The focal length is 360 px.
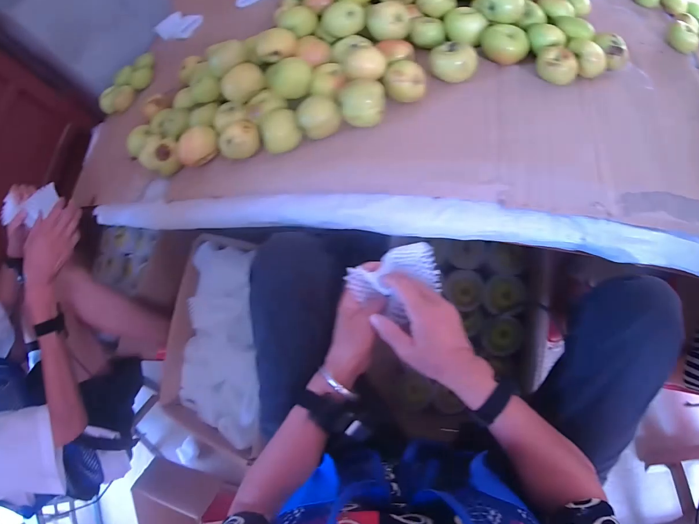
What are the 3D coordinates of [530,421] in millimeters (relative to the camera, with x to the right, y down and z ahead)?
(179, 159, 298)

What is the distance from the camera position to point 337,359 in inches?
14.86

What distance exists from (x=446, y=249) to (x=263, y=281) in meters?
0.42

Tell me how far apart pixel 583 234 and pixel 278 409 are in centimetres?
41.7

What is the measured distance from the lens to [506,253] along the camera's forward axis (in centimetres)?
67.2

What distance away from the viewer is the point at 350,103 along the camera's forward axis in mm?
430

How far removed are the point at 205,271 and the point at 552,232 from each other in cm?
64.7

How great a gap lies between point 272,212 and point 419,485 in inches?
15.26

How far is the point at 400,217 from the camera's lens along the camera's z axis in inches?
17.26

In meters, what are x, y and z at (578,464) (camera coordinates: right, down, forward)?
(0.221, 0.198, 0.255)

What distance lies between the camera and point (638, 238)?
330 millimetres

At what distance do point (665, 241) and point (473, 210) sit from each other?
261 mm

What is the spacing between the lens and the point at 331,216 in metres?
0.47

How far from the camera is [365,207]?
17.73 inches

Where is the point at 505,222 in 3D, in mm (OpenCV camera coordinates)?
(183, -49, 392)

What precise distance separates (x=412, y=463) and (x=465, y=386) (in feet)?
0.33

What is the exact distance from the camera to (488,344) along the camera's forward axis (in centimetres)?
63.8

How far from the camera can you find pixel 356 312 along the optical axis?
15.30 inches
